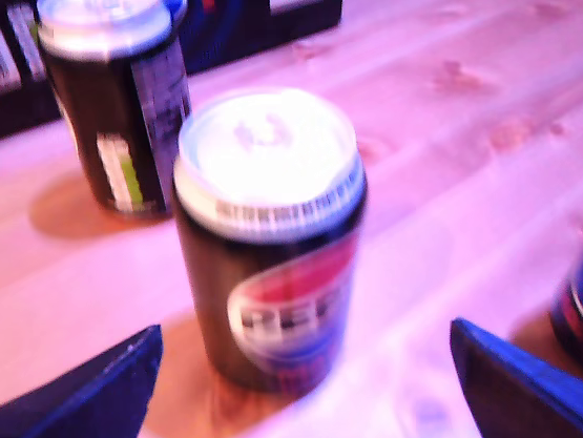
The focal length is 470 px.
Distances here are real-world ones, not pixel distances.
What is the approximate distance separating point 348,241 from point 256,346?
5.4cm

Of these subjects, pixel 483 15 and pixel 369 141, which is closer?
pixel 369 141

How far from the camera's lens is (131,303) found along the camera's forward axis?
0.24m

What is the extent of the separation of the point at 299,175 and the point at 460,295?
5.78 inches

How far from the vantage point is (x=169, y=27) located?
225mm

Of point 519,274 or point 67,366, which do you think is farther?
point 519,274

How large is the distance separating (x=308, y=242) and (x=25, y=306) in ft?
0.58

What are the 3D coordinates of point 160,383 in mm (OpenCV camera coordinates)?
(-58, 73, 208)

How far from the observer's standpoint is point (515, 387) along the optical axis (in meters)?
0.10

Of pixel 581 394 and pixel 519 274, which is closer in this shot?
pixel 581 394

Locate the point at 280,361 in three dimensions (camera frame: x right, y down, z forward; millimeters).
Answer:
(-4, 54, 178)

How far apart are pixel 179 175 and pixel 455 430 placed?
15.1cm

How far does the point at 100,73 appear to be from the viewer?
211 millimetres

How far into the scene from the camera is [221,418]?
198 mm

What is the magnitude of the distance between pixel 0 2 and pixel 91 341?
0.22 metres

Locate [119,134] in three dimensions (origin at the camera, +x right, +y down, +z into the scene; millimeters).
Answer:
(-84, -41, 233)

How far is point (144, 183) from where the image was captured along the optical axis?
255 millimetres

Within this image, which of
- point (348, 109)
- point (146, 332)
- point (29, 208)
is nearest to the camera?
point (146, 332)

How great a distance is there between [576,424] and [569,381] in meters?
0.01

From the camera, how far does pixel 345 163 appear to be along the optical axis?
0.458 ft

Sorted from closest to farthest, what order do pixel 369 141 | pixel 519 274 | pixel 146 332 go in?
pixel 146 332 → pixel 519 274 → pixel 369 141

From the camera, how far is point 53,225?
0.912 ft

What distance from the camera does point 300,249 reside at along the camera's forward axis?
137mm
